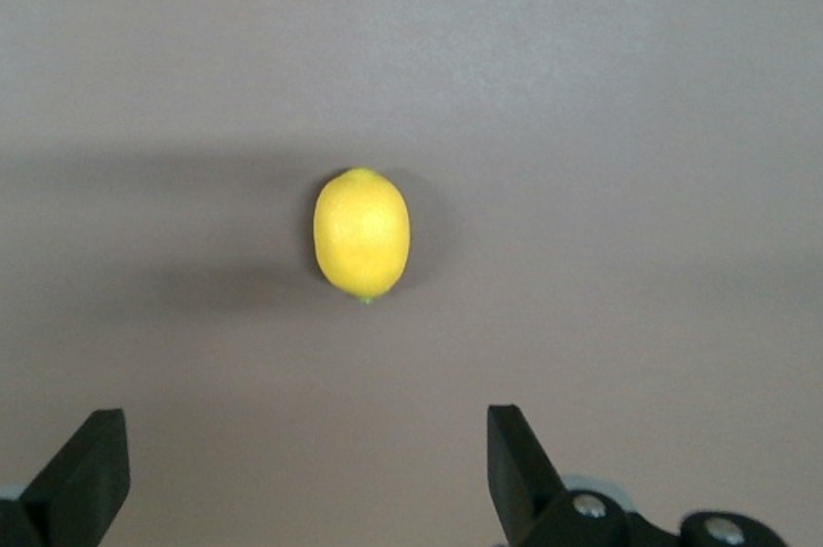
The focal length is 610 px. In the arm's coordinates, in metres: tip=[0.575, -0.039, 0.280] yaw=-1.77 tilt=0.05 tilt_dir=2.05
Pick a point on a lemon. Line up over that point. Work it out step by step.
Lemon: at (361, 214)
Going straight down, the gripper lands at: (341, 234)
Error right in the picture ≈ 0.013 m
Error up in the picture ≈ 0.013 m
Picture right, in the arm's axes = (cos(yaw), sin(yaw)) = (cos(-1.77), sin(-1.77)) = (-0.198, -0.980)
Picture up, in the arm's axes = (-sin(yaw), cos(yaw)) = (0.980, -0.198)
Move = error right * picture right + error up * picture up = 0.013 * (-0.198, -0.980) + 0.013 * (0.980, -0.198) = (0.010, -0.015) m
Goal = tip + move = (0.575, -0.039) + (0.010, -0.015) = (0.585, -0.054) m
Distance to move = sqrt(0.010^2 + (-0.015)^2) = 0.018 m
Lined up to begin with (within 0.02 m)? 0.018 < 0.02, so yes
